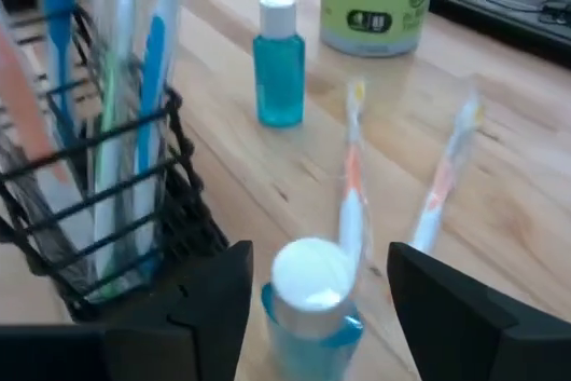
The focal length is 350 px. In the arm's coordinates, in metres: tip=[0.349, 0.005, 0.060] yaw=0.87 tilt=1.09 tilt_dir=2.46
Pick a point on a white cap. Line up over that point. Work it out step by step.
White cap: at (310, 297)
Where the gripper would land: (320, 255)
Gap right in the image ≈ -0.004 m
Gap up in the image ≈ -0.015 m
Image right, in the arm's axes = (cos(yaw), sin(yaw)) = (cos(0.87), sin(0.87)) = (0.645, 0.764)
Image up, in the arm's axes = (-sin(yaw), cos(yaw)) = (-0.764, 0.645)
Move = gap right × image right + gap up × image up = -0.004 × (0.645, 0.764) + (-0.015) × (-0.764, 0.645) = (0.009, -0.013) m
Target = tip + move = (0.349, 0.005) + (0.009, -0.013) = (0.358, -0.008) m
Length of the move = √(0.009² + (-0.013)²) = 0.016 m
Already lined up (within 0.02 m)? 0.016 < 0.02, so yes
